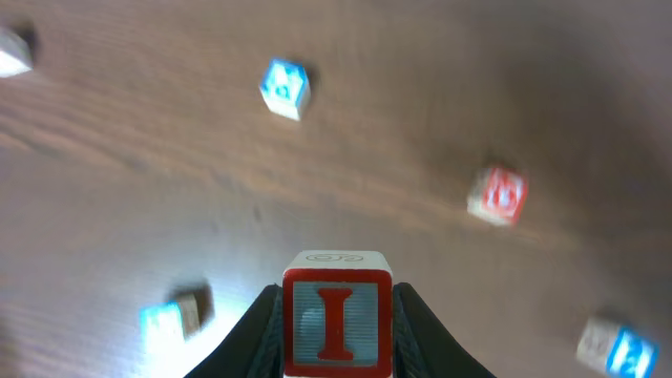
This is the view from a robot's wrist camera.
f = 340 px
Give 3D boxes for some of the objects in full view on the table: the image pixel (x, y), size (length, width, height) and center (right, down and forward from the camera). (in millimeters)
1. blue and white block: [165, 327]; [35, 34, 28]; [-129, 106, 267] mm
2. red and white block: [498, 196]; [40, 37, 31]; [127, 7, 276] mm
3. blue and white block: [285, 87]; [40, 38, 30]; [-41, -81, 290] mm

